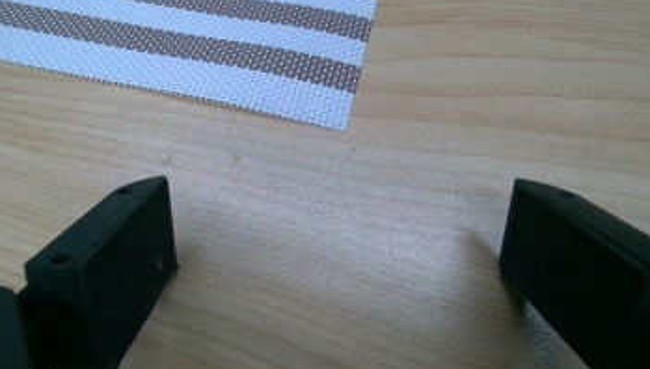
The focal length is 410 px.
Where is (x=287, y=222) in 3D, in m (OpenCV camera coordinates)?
(-0.010, 0.010, 0.106)

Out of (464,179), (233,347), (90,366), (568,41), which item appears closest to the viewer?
(90,366)

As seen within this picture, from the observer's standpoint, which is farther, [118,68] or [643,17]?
[643,17]

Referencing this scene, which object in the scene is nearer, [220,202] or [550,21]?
[220,202]

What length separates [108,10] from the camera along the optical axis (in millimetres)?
138

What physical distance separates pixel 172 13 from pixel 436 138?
100 mm

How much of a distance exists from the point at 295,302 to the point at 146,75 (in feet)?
0.279

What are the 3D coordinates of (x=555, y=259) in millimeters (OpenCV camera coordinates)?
(41, 14, 75)

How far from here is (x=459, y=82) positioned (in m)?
0.130

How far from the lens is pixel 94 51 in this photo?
5.08 inches

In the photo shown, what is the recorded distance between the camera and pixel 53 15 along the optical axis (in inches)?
5.33

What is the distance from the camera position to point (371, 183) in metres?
0.112

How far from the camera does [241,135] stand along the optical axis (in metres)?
0.117

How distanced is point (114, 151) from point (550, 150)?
126 millimetres

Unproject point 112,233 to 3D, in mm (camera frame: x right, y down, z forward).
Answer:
(-33, 8, 62)

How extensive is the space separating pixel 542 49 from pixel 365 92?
0.211 feet

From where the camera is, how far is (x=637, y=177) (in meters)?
0.118

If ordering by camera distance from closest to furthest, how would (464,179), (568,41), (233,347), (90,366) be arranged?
(90,366)
(233,347)
(464,179)
(568,41)

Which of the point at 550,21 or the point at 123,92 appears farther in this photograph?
the point at 550,21

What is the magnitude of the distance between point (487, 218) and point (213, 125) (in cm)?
8.1

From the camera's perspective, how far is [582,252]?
69mm

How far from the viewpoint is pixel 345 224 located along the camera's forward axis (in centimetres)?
10.7

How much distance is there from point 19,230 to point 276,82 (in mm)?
82
